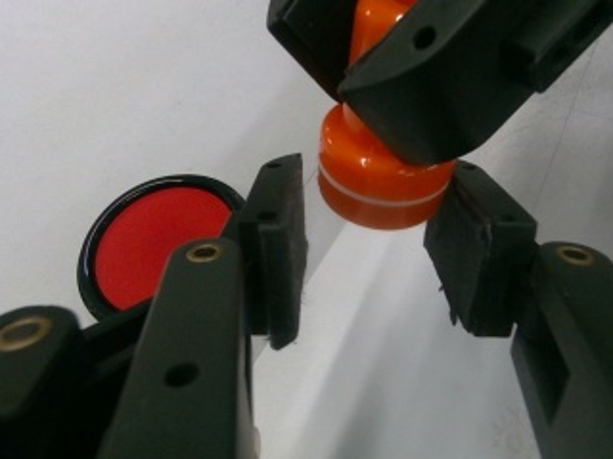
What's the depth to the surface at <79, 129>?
about 217 millimeters

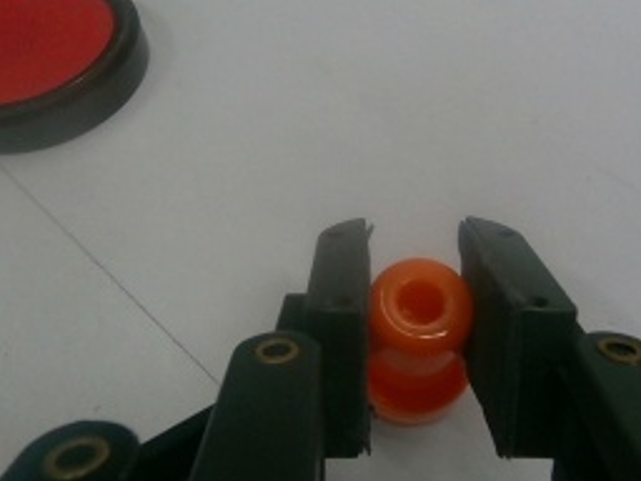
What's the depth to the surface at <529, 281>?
about 79 millimeters

